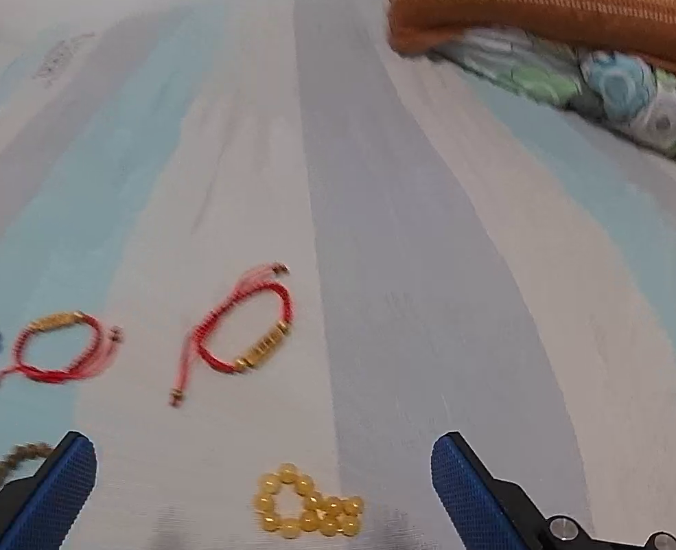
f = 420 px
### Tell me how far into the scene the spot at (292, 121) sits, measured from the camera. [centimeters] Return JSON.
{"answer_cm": 47.7}

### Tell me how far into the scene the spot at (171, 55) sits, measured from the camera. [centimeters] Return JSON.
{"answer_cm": 66.5}

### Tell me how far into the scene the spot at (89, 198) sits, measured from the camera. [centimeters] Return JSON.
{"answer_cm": 35.2}

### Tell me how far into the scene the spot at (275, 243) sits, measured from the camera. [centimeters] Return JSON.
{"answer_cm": 31.1}

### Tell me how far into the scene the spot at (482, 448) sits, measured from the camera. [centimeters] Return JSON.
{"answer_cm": 21.1}

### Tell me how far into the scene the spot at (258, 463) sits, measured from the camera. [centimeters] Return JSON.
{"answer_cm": 19.5}

